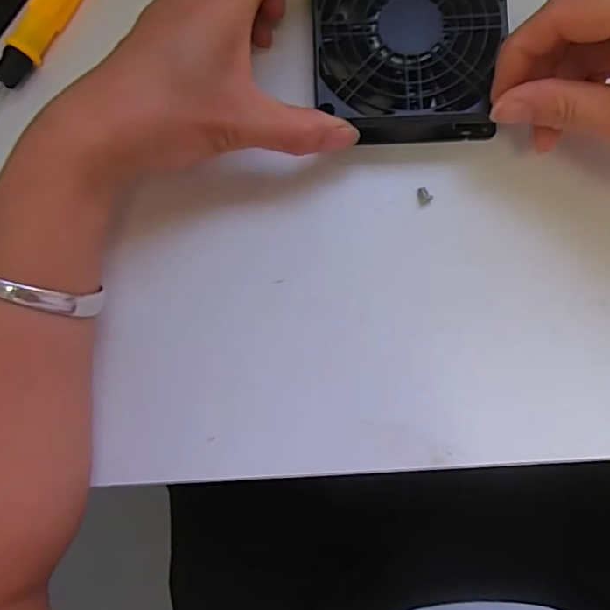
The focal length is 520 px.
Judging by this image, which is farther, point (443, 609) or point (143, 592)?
point (143, 592)

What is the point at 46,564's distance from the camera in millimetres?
236

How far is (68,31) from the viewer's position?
0.28 meters

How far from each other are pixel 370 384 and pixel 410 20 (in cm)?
17.7

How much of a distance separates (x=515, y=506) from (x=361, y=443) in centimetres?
23.9

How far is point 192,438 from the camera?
0.845ft

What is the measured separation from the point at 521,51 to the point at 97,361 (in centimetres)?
23.5

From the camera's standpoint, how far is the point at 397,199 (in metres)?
0.26

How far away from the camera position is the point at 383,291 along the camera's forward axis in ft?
0.86

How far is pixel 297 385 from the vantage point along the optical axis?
0.861ft

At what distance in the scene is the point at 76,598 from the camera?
1.369 feet

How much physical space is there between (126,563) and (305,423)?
30.1cm

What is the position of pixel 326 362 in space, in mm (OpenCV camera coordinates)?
(11, 29, 262)

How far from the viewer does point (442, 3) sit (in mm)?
240

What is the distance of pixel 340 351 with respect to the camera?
26.1 centimetres

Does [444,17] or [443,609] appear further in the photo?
[443,609]

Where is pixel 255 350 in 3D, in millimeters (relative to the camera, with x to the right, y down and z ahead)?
(-25, 23, 265)

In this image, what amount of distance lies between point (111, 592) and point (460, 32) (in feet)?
1.59

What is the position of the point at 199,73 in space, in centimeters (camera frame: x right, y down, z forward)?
(-4.3, -9.5, 21.1)

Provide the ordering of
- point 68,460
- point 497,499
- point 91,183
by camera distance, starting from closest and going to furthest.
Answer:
point 91,183, point 68,460, point 497,499

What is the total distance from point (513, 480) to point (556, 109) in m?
0.32

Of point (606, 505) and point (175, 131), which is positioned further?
point (606, 505)

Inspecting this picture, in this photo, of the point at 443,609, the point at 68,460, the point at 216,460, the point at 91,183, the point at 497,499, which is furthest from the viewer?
the point at 497,499
